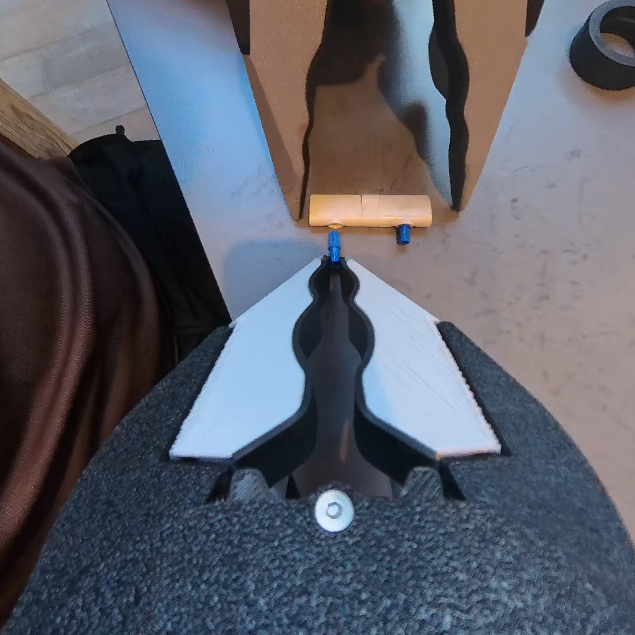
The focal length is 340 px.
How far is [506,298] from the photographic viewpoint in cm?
14.8

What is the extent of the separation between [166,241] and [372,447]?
0.249 meters

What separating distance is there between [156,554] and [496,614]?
4.5 cm

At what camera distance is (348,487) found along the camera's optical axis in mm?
132

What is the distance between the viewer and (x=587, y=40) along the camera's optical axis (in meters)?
0.149

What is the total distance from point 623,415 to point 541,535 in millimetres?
128

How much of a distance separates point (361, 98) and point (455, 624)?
0.194m

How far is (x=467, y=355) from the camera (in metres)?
0.085

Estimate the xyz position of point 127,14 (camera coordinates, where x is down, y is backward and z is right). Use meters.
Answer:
(-0.167, -0.180, -0.103)

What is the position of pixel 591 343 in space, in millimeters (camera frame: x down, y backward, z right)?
(11, -143, 122)

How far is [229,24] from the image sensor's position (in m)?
0.176

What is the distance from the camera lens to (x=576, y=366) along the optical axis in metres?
0.142

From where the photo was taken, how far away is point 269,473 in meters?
0.072

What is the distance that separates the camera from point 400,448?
0.224 feet

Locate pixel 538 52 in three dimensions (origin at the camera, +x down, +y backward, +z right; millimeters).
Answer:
(-142, -163, 118)

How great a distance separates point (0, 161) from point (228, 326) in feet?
0.649

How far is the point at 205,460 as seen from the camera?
6.6 centimetres
